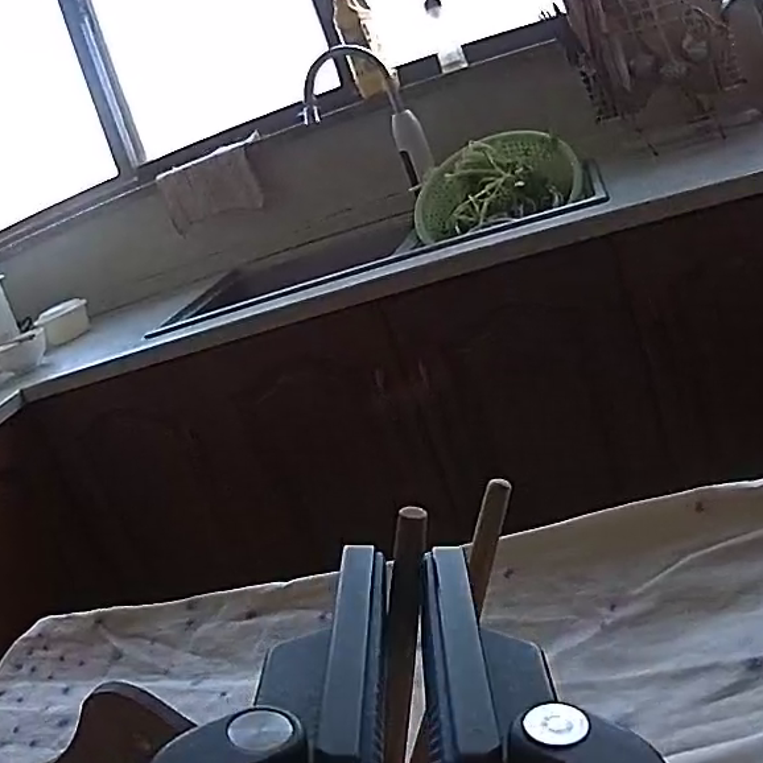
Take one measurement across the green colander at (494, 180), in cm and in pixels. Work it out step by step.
Physical span ≈ 29.8 cm
Edge pixels: (416, 204), (577, 156)
Apparent span = √((577 − 416)² + (204 − 156)²) = 168 px
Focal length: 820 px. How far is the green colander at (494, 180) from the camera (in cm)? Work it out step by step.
Distance = focal length × physical span / apparent span = 820 × 29.8 / 168 = 145.5 cm
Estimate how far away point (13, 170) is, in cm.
206.4
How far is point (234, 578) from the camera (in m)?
1.45
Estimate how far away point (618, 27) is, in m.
1.32
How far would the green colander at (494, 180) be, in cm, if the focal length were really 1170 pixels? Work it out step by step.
Distance = focal length × physical span / apparent span = 1170 × 29.8 / 168 = 207.5 cm
